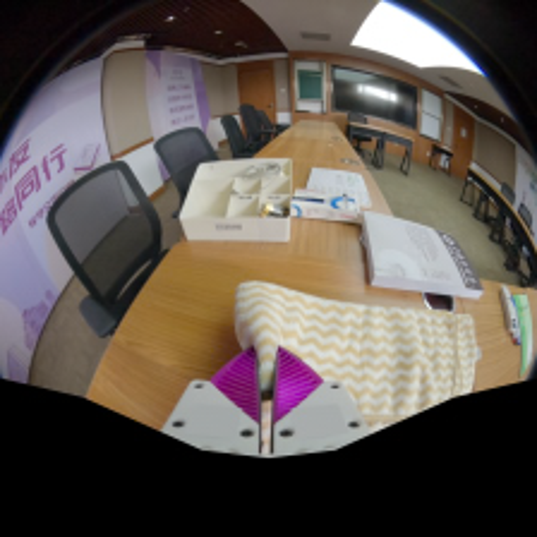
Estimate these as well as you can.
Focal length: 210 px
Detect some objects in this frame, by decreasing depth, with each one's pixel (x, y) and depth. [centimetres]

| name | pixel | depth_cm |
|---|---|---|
| black table | [382, 135] | 266.3 |
| black mesh office chair | [267, 123] | 251.1 |
| black mesh office chair | [257, 137] | 202.1 |
| black mesh office chair | [269, 133] | 179.9 |
| black mesh office chair | [240, 149] | 161.4 |
| black mesh office chair | [180, 152] | 101.7 |
| black mesh office chair | [104, 226] | 61.0 |
| white thick book | [334, 183] | 57.9 |
| white organizer box | [226, 200] | 44.6 |
| blue white flat box | [315, 204] | 43.9 |
| white thick book | [401, 252] | 32.5 |

